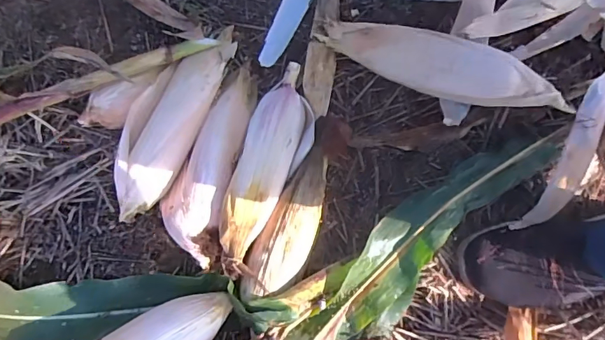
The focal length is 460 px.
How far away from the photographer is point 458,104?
1.907 feet

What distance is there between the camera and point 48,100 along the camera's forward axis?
537mm

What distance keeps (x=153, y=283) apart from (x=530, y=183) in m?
0.478

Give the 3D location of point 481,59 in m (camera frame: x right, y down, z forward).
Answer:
(0.210, -0.130, 0.535)

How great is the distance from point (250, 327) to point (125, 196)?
21.1 cm

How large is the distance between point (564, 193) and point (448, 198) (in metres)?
0.136

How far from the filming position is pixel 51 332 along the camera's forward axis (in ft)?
1.709

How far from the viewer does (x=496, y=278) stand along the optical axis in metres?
0.518

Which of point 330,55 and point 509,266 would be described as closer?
point 509,266

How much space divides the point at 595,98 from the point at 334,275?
1.262ft

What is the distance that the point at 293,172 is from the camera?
1.828ft

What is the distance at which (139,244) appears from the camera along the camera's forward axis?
55.1 centimetres

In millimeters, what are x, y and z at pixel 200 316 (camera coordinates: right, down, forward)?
(-111, 160, 497)

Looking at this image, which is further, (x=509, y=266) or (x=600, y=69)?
(x=600, y=69)

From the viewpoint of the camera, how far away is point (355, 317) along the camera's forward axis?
52.8 centimetres

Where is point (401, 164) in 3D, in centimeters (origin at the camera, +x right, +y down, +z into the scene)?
(12.7, -0.7, 58.5)

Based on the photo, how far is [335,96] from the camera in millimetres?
606

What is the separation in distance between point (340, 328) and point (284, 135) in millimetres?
237

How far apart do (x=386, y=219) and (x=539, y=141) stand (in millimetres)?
213

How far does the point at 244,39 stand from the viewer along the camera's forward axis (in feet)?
2.000

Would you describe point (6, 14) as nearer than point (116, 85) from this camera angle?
No
